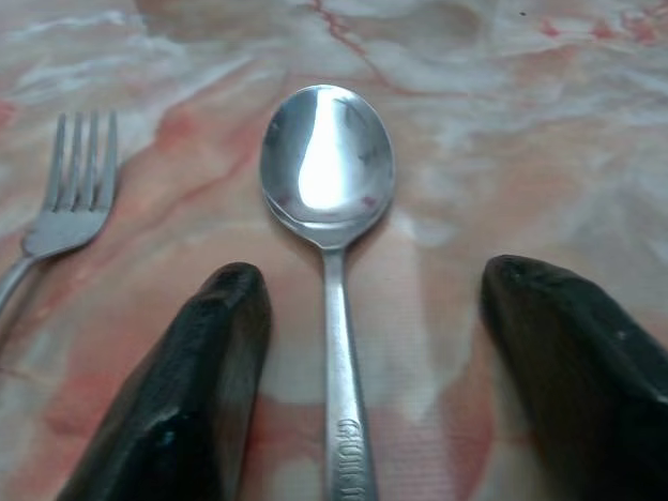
- the spot at [194, 18] camera depth (centimetres): 22.8
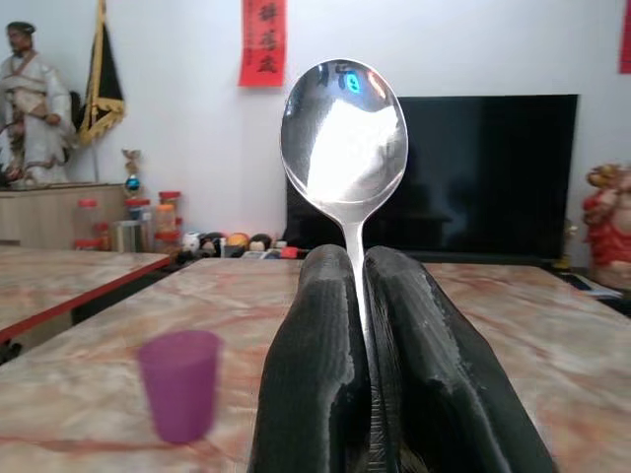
- the spot at [318, 100] camera depth (centimetres): 12.2
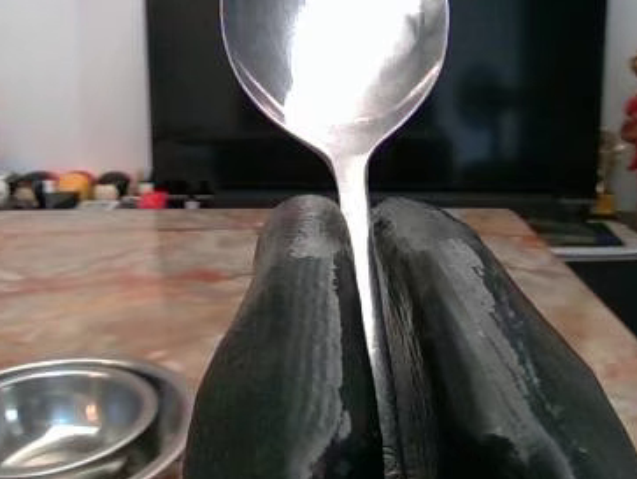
- the spot at [390, 471] camera depth (centimetres): 7.7
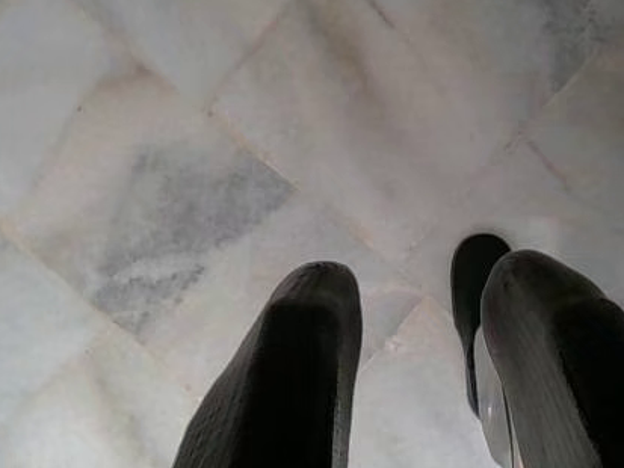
- the spot at [106, 357] camera depth (centimetres): 72.9
